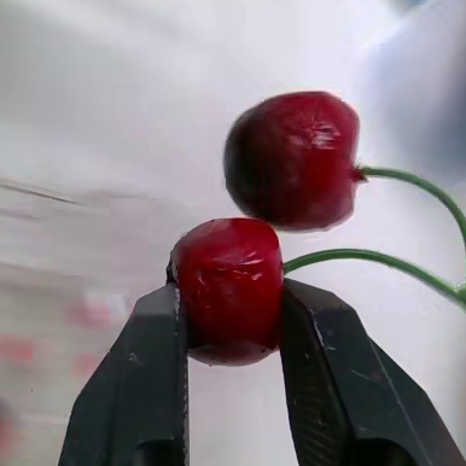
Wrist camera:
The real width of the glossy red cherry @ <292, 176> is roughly 3 centimetres.
